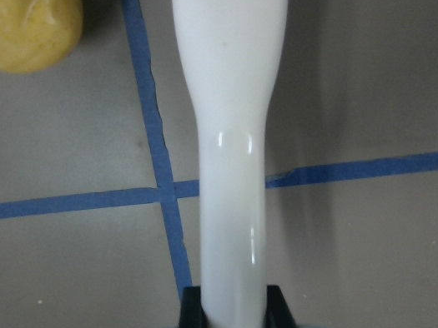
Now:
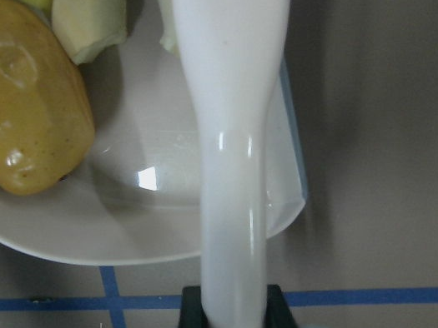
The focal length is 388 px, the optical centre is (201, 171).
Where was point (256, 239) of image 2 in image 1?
moved
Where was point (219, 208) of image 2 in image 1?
moved
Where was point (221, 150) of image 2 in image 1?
moved
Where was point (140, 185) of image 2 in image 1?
out of view
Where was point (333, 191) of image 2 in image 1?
out of view
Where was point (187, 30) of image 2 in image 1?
moved
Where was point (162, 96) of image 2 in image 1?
out of view
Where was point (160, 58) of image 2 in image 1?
out of view
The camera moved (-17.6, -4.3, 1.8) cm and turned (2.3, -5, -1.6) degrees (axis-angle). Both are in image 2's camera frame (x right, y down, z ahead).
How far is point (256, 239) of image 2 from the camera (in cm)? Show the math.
In image 1: it moved, so can't triangulate
Estimated depth ≈ 13.0 cm
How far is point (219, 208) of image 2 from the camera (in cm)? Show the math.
In image 1: it moved, so can't triangulate
Estimated depth ≈ 12.8 cm
